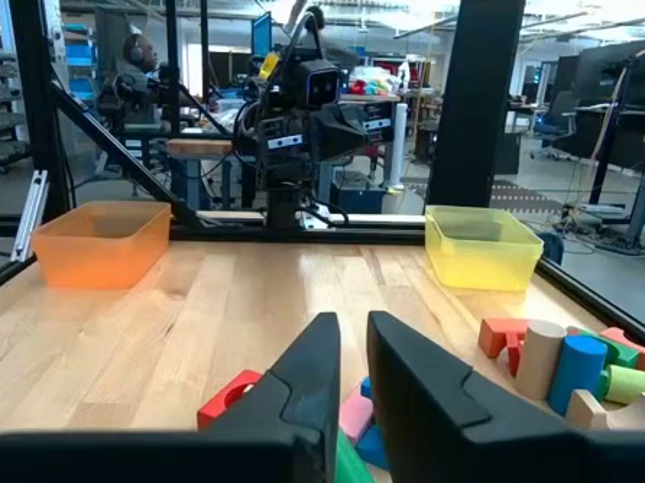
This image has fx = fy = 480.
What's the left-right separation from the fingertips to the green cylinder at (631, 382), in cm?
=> right: 25.5 cm
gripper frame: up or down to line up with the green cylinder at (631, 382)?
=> down
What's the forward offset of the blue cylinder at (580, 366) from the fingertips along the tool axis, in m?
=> 0.212 m
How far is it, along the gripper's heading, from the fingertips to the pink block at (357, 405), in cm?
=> 20.4 cm
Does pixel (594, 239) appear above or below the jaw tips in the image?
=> above
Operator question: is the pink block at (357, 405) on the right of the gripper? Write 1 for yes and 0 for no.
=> 1
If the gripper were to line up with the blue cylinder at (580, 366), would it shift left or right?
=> right
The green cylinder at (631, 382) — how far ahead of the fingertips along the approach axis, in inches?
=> 8.8 in
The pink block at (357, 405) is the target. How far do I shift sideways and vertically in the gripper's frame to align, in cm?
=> right: 3.3 cm and down: 17.5 cm
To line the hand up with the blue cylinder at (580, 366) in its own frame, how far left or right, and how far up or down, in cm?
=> right: 20.2 cm and down: 14.6 cm
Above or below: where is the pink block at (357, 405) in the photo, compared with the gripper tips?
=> below
